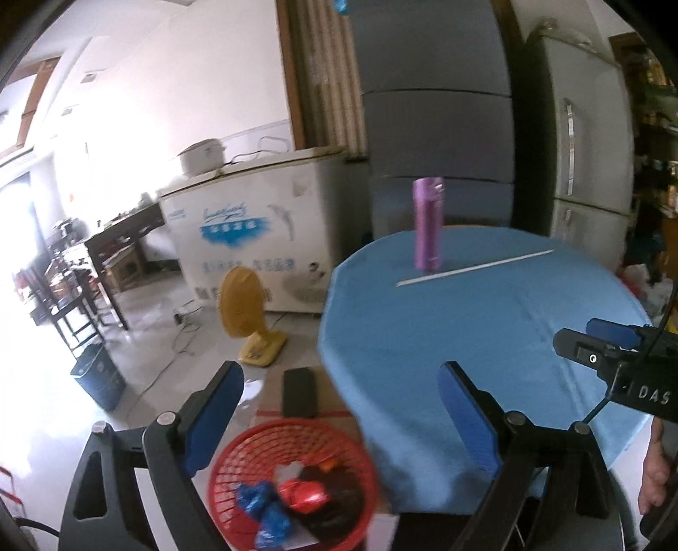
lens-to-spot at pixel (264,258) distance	131.4 centimetres
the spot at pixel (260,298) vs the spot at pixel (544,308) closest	the spot at pixel (544,308)
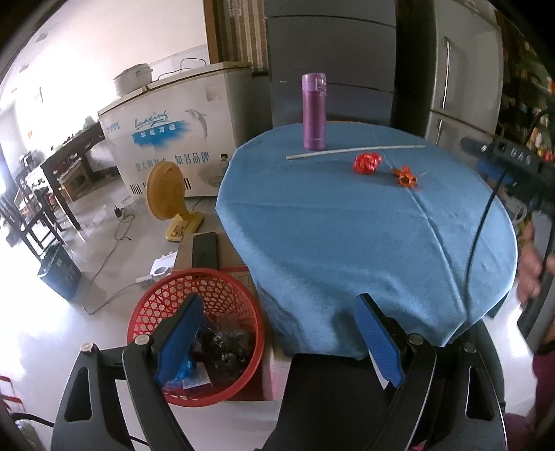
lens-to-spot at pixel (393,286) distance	25.4 centimetres
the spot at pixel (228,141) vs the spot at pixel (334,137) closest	the spot at pixel (334,137)
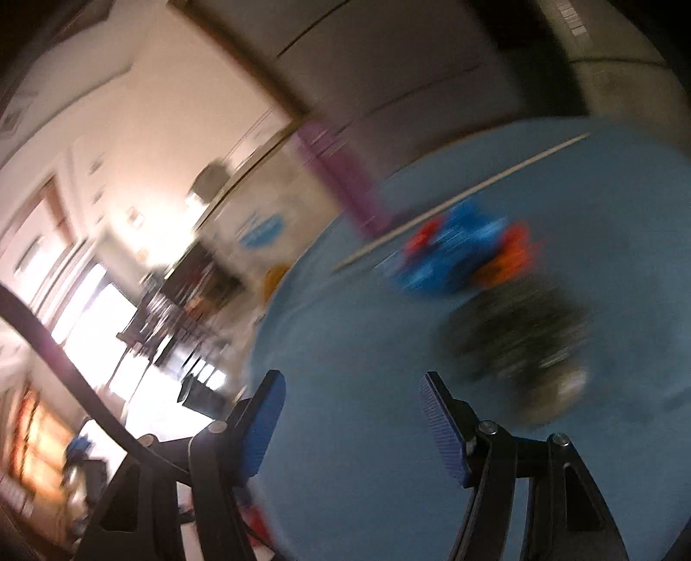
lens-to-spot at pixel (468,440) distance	6.6 centimetres
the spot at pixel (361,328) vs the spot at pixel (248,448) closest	the spot at pixel (248,448)
